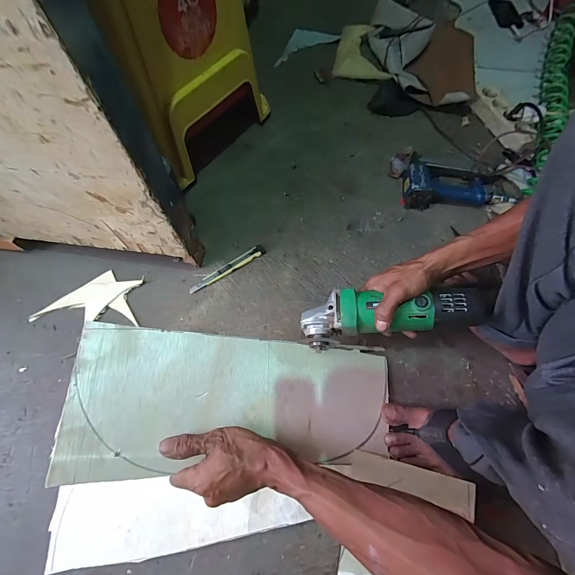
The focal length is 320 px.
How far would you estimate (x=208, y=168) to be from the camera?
2.294ft

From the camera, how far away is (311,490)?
0.325 meters

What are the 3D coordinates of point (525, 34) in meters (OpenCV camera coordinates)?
(0.741, -0.787, 0.986)

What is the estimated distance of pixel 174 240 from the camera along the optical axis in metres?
0.505

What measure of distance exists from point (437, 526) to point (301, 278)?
0.416 metres

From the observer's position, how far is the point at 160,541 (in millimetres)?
427

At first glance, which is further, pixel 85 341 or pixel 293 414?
pixel 293 414

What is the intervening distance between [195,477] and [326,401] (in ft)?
0.672

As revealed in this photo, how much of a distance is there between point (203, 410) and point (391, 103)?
0.843 metres

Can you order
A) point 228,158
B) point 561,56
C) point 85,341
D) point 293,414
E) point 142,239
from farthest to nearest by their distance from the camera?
point 561,56
point 228,158
point 142,239
point 293,414
point 85,341

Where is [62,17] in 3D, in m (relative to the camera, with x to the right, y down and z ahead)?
(-0.170, -0.204, 0.240)

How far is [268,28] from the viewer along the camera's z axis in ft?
3.007

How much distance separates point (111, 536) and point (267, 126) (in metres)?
0.825

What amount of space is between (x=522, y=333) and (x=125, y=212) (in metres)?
0.599

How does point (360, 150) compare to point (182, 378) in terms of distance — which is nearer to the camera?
point (182, 378)

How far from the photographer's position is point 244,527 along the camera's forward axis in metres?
0.436

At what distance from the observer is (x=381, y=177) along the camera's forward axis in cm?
72.6

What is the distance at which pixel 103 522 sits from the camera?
1.422 feet

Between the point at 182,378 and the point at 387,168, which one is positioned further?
the point at 387,168

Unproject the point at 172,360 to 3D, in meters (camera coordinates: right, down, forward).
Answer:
(-0.141, 0.089, 0.389)

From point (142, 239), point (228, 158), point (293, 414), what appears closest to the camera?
point (293, 414)

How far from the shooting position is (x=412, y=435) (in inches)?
18.71

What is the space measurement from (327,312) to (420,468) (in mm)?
258
